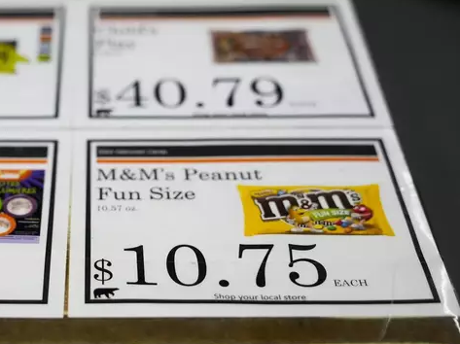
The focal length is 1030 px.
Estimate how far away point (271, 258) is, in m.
0.289
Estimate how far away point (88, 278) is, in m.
0.286
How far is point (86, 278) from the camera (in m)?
0.286
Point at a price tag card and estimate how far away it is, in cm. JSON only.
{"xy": [230, 64], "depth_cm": 34.2}
